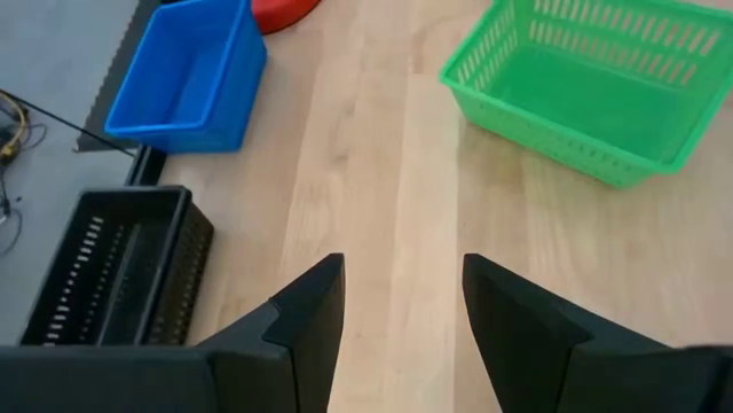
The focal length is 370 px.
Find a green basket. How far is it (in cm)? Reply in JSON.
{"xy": [591, 78], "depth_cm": 28.3}
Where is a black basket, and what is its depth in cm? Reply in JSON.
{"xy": [118, 294], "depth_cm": 32.6}
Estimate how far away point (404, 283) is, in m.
0.267
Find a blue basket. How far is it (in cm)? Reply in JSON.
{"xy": [181, 108], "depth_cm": 39.7}
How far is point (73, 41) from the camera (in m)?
2.161
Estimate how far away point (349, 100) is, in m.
0.345
